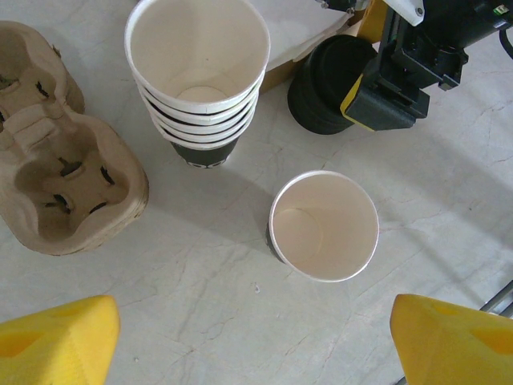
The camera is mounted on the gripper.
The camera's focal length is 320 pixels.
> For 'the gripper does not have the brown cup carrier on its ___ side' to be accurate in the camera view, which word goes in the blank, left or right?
right
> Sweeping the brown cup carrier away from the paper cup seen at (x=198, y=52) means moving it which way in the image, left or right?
left
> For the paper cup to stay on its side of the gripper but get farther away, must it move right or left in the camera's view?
left
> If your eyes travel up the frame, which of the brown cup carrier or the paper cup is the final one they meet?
the paper cup
